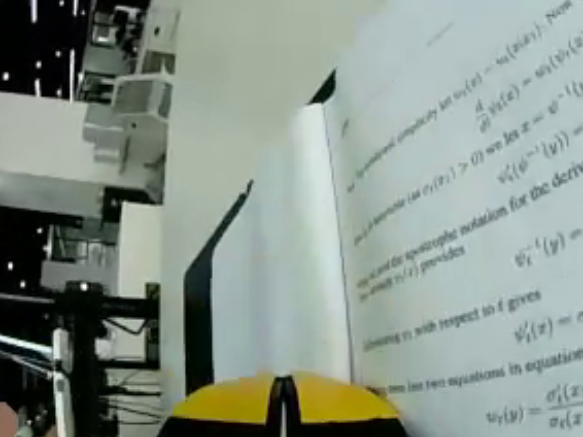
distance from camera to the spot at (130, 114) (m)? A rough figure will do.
The camera is 3.11 metres from the spot at (130, 114).
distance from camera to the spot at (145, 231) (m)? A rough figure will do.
The camera is 1.92 metres from the spot at (145, 231).
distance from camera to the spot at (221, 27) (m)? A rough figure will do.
The camera is 0.39 metres from the spot at (221, 27).
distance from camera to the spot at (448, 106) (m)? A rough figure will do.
The camera is 0.09 metres from the spot at (448, 106).
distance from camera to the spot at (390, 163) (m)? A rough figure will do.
The camera is 0.10 metres from the spot at (390, 163).
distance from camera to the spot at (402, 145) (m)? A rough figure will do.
The camera is 0.10 metres from the spot at (402, 145).
